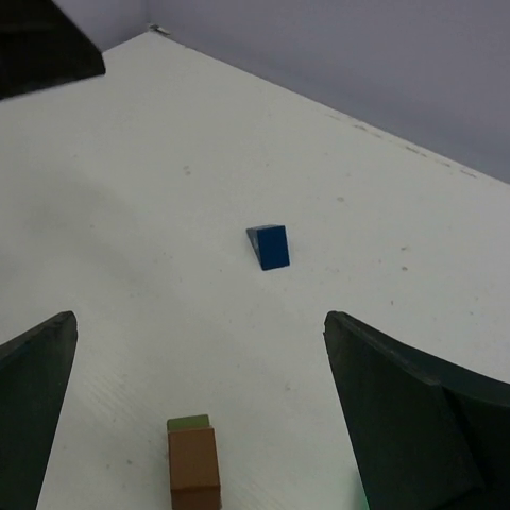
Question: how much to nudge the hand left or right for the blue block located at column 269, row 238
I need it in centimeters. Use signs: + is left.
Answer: -6.1

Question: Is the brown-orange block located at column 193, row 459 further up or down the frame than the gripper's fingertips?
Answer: down

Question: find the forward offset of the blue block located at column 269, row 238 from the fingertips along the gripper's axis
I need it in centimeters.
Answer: 19.9

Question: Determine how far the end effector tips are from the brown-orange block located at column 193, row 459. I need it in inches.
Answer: 5.9

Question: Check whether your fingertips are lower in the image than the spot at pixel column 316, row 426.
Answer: no

